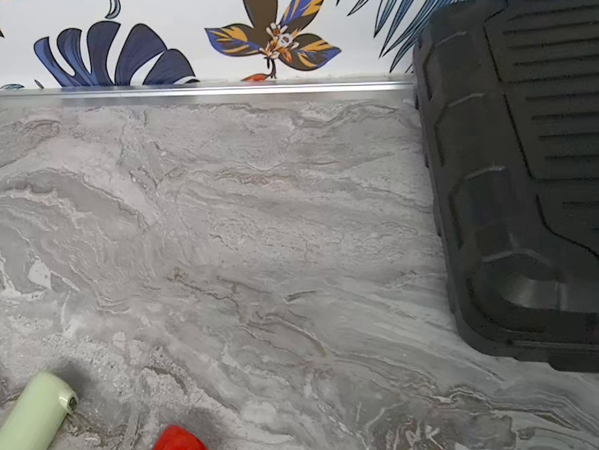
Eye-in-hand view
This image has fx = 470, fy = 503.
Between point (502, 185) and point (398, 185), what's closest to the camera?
That would be point (502, 185).
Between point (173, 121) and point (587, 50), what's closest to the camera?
That would be point (587, 50).
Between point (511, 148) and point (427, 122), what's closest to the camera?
That would be point (511, 148).
